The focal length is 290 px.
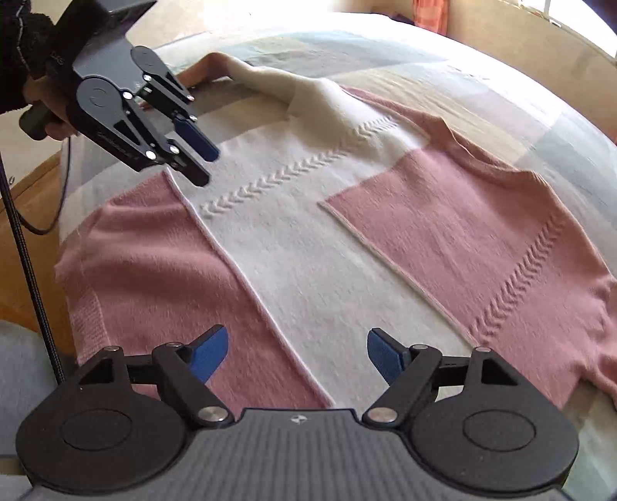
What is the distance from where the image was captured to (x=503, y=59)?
4.396 feet

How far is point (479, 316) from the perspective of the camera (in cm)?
18.7

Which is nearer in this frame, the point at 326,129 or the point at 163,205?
the point at 163,205

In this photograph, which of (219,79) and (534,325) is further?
(219,79)

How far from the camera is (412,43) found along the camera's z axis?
677mm

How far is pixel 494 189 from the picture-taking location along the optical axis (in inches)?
10.60

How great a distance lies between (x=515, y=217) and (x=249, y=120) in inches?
13.47

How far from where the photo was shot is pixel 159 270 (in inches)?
8.29

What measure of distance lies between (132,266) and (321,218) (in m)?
0.166

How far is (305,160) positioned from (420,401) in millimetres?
267

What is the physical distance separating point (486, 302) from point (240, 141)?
0.988ft

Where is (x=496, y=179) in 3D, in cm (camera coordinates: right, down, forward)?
(23.0, -10.1, 27.1)

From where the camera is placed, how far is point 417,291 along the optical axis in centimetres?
20.1

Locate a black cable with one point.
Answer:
(22, 246)

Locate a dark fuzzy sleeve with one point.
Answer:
(16,47)

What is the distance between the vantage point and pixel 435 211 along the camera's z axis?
0.809 ft

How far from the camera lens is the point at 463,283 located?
20.3cm

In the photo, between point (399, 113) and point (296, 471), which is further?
point (399, 113)

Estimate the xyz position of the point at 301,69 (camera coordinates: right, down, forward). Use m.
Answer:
(0.001, -0.377, 0.461)
